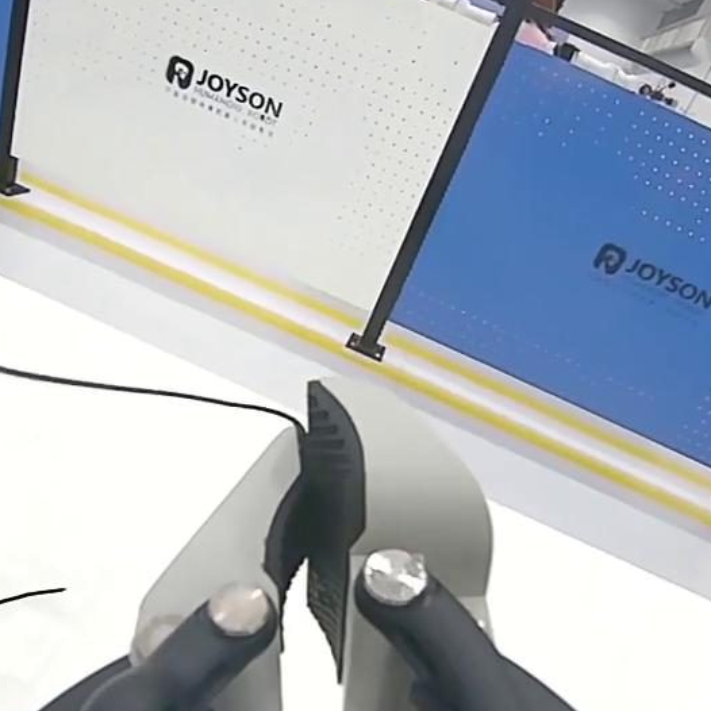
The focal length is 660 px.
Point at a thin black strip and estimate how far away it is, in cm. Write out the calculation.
Pixel: (518, 7)
Edge pixels: (362, 353), (526, 3)
Size in the image = sqrt((526 - 362)**2 + (353 - 3)**2) = 387 px
Physical size ~ 101.1 cm
Distance = focal length * physical size / size in the image = 660 * 101.1 / 387 = 172.4 cm
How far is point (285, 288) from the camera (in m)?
1.96
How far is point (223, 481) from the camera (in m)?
0.48
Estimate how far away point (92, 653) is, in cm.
33.4
